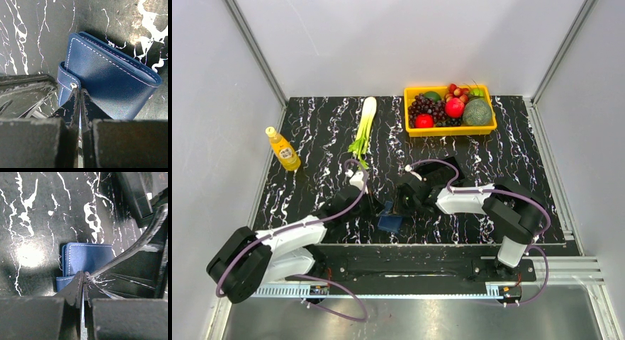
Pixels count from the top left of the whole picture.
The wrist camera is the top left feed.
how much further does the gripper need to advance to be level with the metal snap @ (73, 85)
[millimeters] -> about 7 mm
